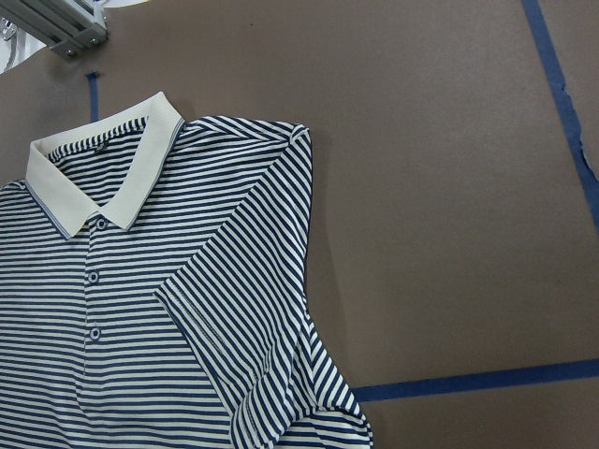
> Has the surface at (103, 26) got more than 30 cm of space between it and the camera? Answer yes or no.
yes
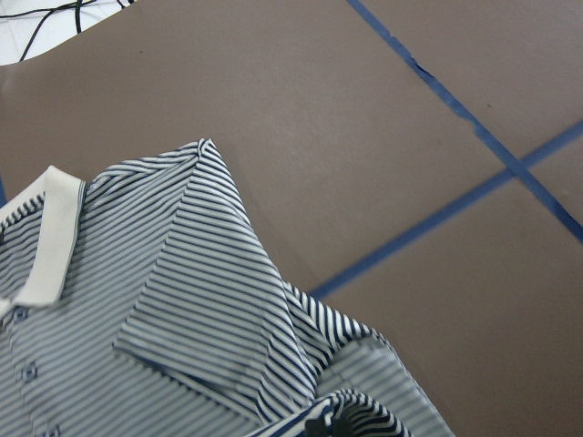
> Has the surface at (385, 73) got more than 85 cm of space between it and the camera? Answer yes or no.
no
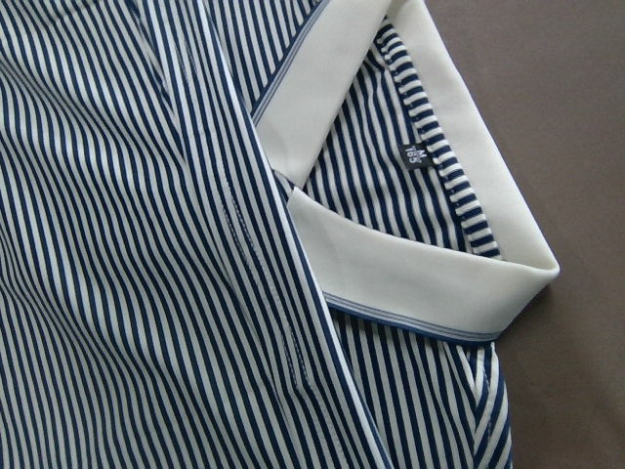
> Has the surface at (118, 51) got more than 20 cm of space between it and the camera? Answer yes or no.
yes
